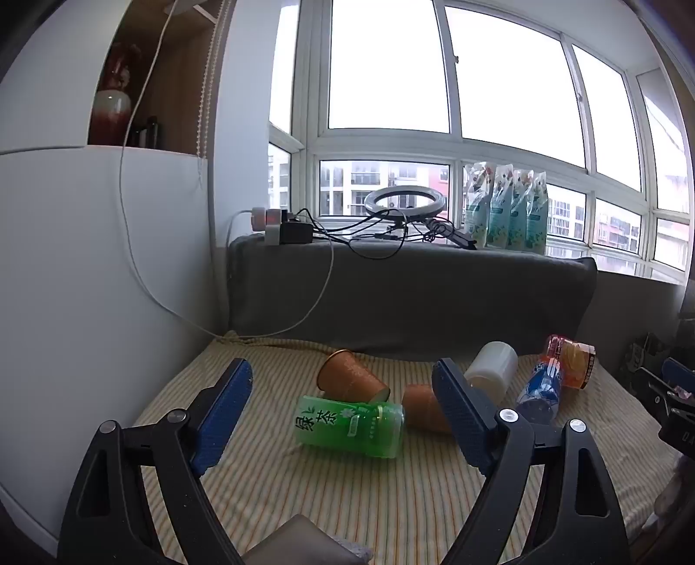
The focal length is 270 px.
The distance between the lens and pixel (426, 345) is 51.4 cm.
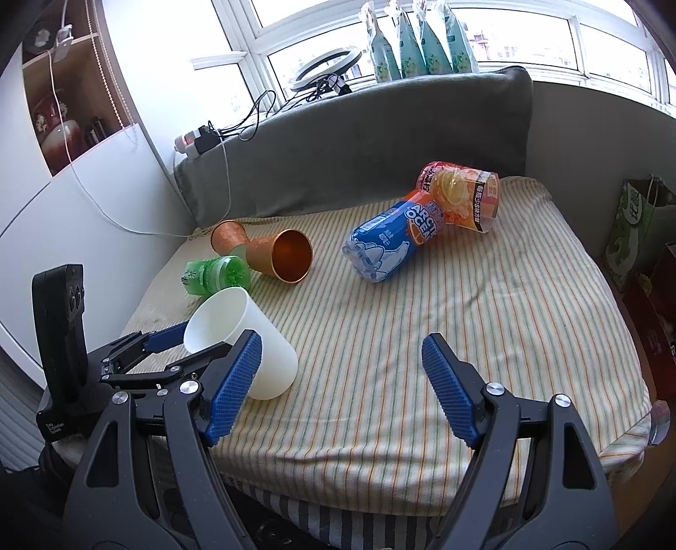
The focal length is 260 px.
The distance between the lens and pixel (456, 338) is 21.8 cm.
